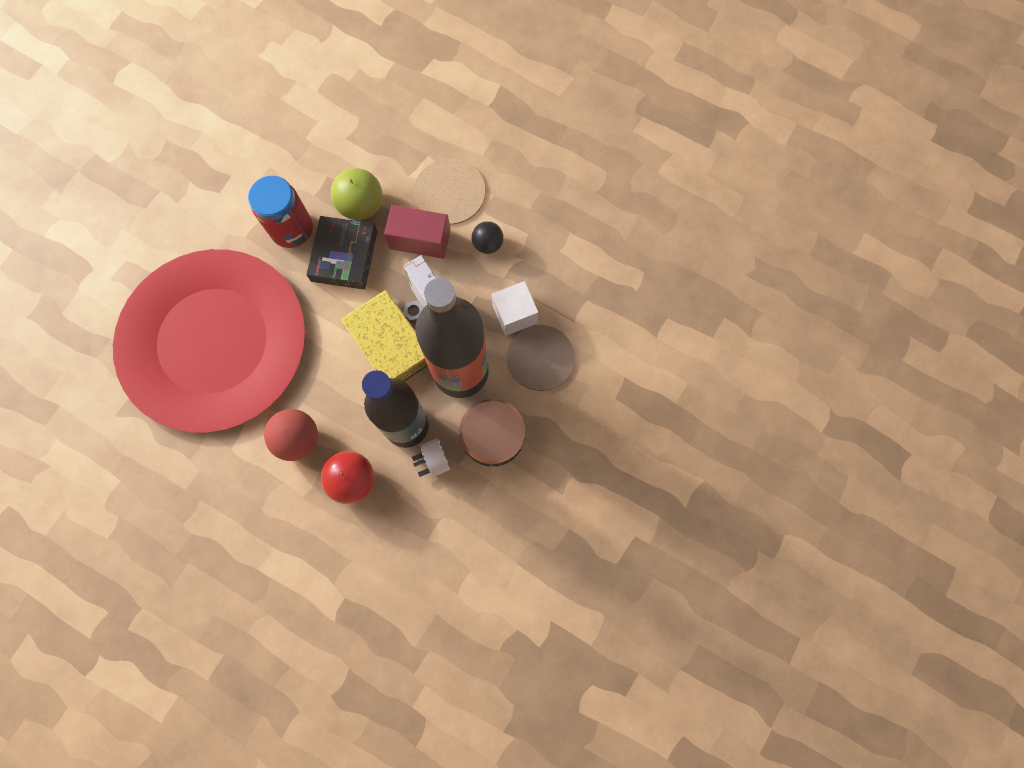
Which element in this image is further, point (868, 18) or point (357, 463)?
point (868, 18)

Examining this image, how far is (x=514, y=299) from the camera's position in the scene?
103.3cm

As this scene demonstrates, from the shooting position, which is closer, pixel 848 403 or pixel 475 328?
pixel 475 328

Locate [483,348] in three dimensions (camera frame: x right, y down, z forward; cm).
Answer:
(-3.3, -4.2, 92.1)

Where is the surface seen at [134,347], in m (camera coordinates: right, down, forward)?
(-0.509, -0.049, 1.058)

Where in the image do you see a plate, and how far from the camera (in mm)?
(208, 340), 1067 mm

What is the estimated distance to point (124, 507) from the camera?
1.018 metres

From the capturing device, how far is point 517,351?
1.061 metres

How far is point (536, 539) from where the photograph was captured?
1.005 m

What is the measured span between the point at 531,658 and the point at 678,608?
0.637ft

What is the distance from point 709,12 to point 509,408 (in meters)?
0.693

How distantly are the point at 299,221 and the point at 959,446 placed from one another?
0.924 m

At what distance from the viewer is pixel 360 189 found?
41.51 inches

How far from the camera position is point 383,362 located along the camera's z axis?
3.367 feet

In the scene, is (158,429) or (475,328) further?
(158,429)

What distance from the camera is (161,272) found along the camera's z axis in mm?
1081

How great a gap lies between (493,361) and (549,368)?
0.251ft

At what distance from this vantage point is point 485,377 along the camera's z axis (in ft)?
3.389

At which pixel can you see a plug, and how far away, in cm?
[432, 458], 98.8 cm
